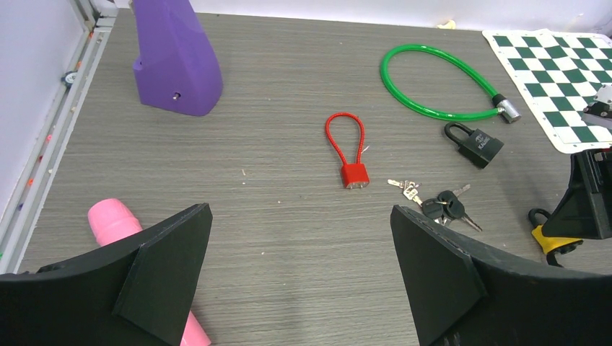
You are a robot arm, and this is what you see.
Measured horizontally, which is nearer the left border of the photo: the pink cylinder at column 113, row 221 or the black padlock?
1. the black padlock 2. the pink cylinder
=> 2. the pink cylinder
In image coordinates where x increases rightward, what sign, positive or negative, does the horizontal displacement from the pink cylinder at column 113, row 221 to the black padlock have?
1. negative 2. positive
=> 2. positive
If you spun the picture half a turn, which of the pink cylinder at column 113, row 221 or the black padlock would sit higher in the frame?
1. the black padlock 2. the pink cylinder
=> 2. the pink cylinder
